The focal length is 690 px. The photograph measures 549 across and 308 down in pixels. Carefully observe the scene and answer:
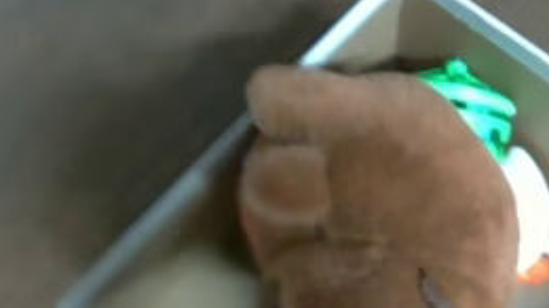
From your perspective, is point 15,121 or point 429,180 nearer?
point 429,180

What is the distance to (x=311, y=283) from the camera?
200 mm

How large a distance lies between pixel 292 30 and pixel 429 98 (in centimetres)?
16.0

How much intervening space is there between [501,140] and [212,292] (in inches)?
5.99

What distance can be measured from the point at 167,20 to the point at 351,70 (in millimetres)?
140

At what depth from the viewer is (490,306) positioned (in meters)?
0.207

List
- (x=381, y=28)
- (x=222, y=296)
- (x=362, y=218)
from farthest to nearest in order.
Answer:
(x=222, y=296) → (x=381, y=28) → (x=362, y=218)

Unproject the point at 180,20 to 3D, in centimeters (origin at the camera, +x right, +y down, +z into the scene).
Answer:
(-5.4, -7.6, 38.4)

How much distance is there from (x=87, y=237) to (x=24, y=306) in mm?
49

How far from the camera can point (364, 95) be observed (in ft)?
0.739

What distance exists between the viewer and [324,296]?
0.198m

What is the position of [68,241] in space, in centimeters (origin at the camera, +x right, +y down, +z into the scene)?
(-11.0, 4.7, 35.4)

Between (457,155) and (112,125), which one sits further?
(112,125)

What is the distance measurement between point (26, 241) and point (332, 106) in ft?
0.694

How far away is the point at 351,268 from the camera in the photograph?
0.656 ft

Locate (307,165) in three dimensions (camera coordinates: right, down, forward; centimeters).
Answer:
(0.9, 0.4, 21.7)

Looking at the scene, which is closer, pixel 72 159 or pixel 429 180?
pixel 429 180

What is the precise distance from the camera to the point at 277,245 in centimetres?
21.4

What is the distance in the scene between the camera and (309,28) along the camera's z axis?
1.226 ft

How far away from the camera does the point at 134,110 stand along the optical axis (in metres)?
0.371

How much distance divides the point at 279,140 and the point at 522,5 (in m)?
0.196

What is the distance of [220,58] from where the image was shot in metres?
0.374

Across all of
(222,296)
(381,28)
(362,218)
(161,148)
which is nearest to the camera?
(362,218)
